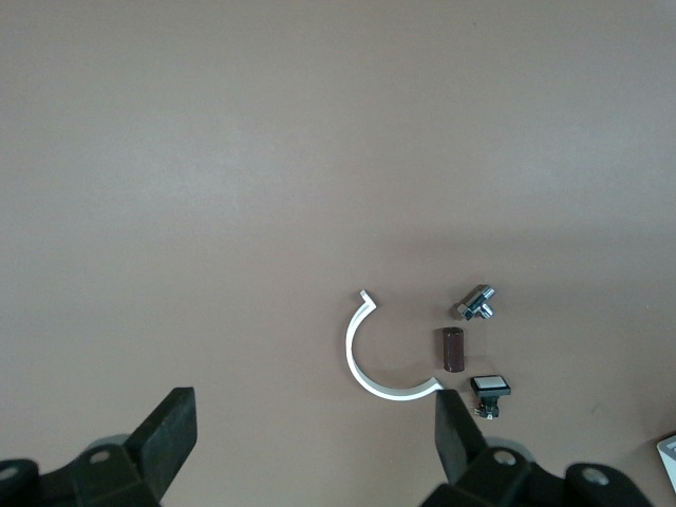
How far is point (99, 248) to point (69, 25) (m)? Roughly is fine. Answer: Close to 0.31 m.
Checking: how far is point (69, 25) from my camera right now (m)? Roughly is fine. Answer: That's 0.55 m.
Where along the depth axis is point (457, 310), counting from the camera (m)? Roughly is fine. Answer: The depth is 0.61 m.
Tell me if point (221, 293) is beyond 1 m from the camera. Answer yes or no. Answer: No.
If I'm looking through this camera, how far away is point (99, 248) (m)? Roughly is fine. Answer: The camera is 0.59 m from point (99, 248).
